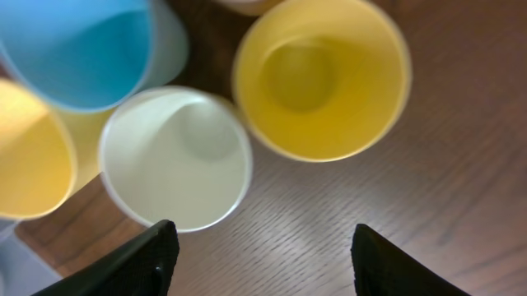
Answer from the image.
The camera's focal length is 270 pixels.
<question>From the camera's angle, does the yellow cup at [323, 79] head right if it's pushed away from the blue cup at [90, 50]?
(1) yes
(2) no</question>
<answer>(1)</answer>
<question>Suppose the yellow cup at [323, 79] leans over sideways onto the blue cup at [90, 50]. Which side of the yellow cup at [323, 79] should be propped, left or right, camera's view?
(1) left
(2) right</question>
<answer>(1)</answer>
